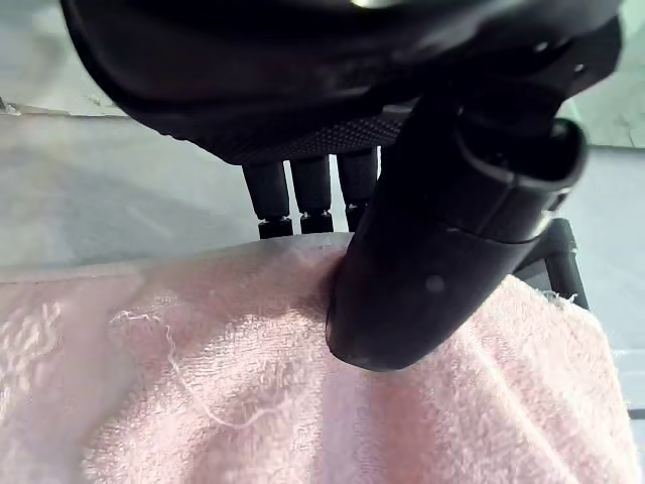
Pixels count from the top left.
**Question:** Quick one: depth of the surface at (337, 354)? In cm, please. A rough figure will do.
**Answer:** About 8 cm

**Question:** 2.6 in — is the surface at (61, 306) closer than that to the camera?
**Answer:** No

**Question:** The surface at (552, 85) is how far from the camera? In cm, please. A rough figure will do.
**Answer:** About 5 cm

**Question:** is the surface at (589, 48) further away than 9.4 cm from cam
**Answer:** No

